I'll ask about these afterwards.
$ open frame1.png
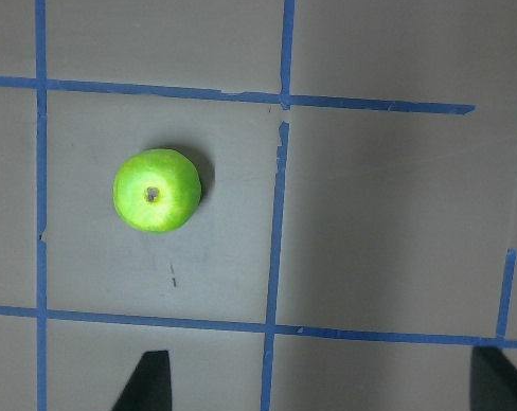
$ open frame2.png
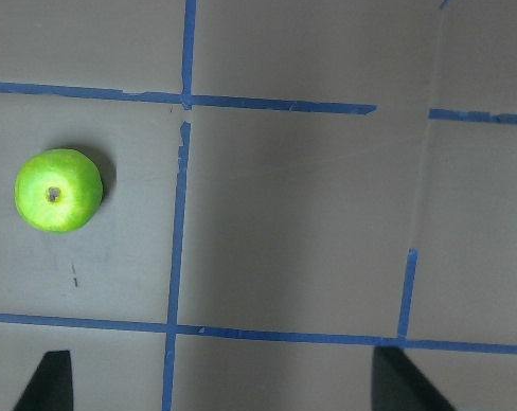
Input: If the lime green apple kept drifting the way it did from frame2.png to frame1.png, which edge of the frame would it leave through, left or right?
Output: right
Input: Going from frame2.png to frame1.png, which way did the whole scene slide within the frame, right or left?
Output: right
